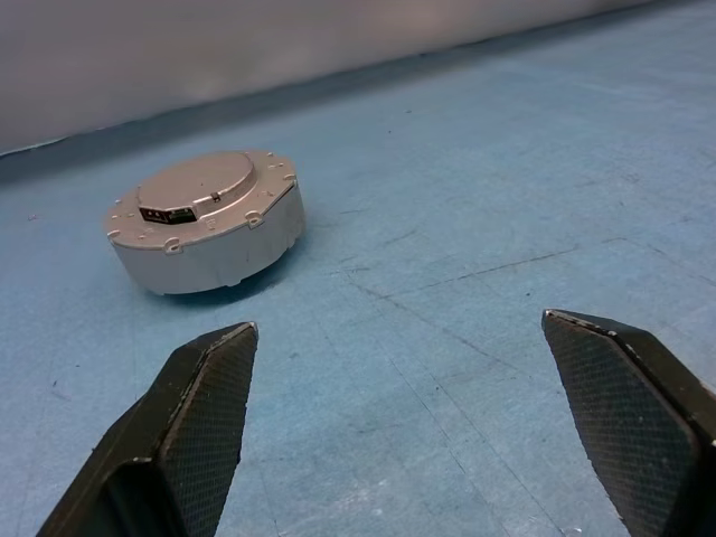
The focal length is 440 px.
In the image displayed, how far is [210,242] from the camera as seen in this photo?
0.18 metres

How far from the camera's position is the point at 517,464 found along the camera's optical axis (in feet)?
0.41

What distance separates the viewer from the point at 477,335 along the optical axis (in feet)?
0.54

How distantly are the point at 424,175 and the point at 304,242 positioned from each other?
0.09m

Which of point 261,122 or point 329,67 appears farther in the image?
point 329,67

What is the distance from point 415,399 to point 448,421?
1.3cm

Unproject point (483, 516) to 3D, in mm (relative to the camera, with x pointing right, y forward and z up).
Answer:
(32, 114, -63)

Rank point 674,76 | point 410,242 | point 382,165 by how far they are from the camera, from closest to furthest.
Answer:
point 410,242 < point 382,165 < point 674,76

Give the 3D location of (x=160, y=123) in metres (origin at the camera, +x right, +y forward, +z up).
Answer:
(-0.202, 0.439, 0.153)

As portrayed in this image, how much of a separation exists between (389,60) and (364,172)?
291 millimetres

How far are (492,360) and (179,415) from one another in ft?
0.38

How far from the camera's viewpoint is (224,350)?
0.09m

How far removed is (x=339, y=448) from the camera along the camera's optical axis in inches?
5.32

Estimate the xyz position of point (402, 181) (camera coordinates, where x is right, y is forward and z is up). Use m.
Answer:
(0.026, 0.272, 0.057)

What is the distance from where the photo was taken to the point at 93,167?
36.6 cm

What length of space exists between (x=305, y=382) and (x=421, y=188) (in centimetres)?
14.9

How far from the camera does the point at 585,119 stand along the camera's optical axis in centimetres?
31.2

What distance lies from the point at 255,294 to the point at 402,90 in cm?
30.5

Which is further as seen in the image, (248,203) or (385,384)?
(248,203)

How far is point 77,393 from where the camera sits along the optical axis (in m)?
0.17

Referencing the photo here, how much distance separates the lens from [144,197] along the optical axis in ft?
0.67

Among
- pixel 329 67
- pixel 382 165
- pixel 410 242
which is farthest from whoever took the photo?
pixel 329 67

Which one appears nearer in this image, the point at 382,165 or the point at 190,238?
the point at 190,238
